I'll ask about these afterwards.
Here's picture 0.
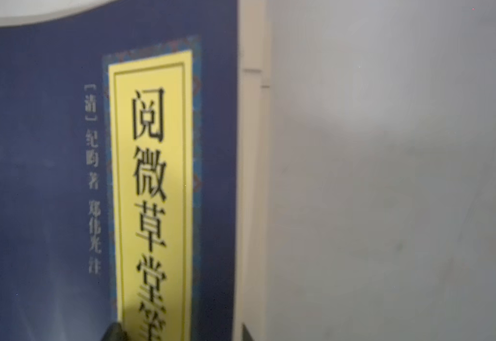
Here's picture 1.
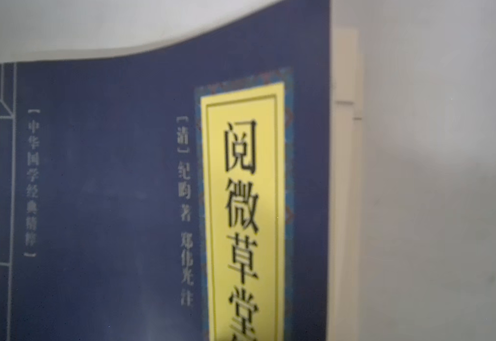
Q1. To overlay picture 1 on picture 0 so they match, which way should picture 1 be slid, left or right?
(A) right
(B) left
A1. (B)

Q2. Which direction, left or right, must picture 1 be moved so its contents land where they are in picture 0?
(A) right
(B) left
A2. (B)

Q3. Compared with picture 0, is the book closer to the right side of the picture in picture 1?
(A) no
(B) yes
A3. (B)

